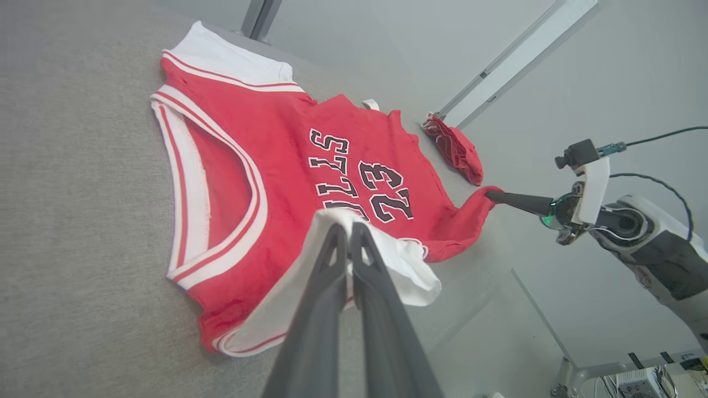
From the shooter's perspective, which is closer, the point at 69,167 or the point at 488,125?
the point at 69,167

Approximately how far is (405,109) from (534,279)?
99.5 centimetres

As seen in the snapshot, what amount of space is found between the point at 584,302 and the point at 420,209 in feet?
3.676

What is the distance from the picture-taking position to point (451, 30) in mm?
915

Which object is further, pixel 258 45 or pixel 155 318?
pixel 258 45

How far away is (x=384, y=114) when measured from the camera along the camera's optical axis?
51.0 centimetres

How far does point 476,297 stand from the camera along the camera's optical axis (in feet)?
1.278

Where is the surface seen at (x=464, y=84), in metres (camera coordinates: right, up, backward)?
(0.508, 0.485, -1.217)

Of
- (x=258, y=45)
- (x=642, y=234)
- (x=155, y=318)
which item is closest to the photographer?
(x=155, y=318)

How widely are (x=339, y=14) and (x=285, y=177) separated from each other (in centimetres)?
65.7

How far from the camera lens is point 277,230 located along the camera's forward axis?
0.224 m

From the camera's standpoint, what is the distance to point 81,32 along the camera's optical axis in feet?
0.735

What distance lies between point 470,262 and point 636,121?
36.14 inches

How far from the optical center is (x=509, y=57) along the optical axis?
112.2 cm

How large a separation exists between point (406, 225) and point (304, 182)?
148mm

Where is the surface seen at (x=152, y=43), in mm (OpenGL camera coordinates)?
(-199, 150, -267)

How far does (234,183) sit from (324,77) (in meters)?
0.314

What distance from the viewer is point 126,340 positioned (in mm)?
142

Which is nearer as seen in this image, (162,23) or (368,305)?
(368,305)

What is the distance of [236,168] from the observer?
9.23 inches

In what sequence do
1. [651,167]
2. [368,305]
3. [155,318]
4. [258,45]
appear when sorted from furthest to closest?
[651,167] > [258,45] > [155,318] > [368,305]

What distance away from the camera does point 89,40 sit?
225mm

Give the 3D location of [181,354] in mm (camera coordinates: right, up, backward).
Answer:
(-96, -92, -152)
